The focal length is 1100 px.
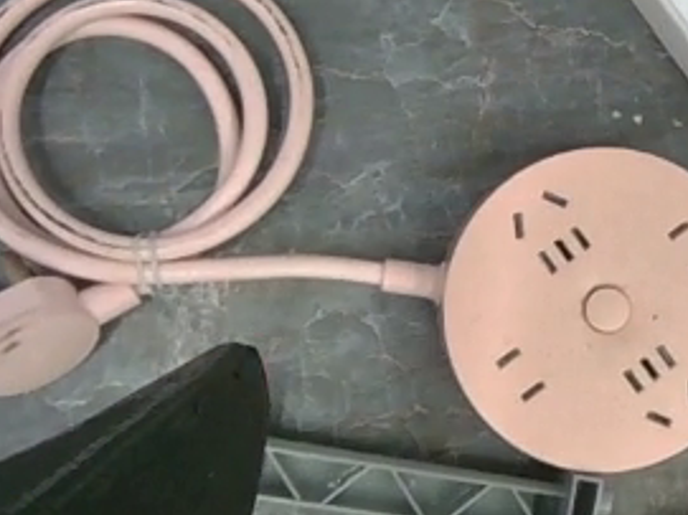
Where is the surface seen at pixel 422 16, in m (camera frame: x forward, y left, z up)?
(0.362, -0.027, 0.079)

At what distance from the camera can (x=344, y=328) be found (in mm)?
363

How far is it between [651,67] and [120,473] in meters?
0.29

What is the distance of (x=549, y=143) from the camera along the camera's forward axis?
0.36 m

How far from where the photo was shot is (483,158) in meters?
0.36

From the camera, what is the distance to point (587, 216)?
13.00 inches

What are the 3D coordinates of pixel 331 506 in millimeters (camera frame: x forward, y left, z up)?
(345, 2, -76)

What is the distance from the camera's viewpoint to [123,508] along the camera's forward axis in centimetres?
11.1

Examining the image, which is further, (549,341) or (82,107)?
(82,107)

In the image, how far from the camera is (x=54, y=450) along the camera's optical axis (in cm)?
11.4

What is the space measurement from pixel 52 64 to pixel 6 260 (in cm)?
6.2

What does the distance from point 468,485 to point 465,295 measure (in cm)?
6.5

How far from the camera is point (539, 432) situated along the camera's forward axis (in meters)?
0.33

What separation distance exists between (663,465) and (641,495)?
13 millimetres

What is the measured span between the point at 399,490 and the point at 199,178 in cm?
11.8

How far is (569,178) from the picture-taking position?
33.0cm

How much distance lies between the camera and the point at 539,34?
1.179 feet

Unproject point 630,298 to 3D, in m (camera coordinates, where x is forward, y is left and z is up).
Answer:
(0.329, -0.088, -0.013)

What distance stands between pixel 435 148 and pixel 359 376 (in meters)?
0.08
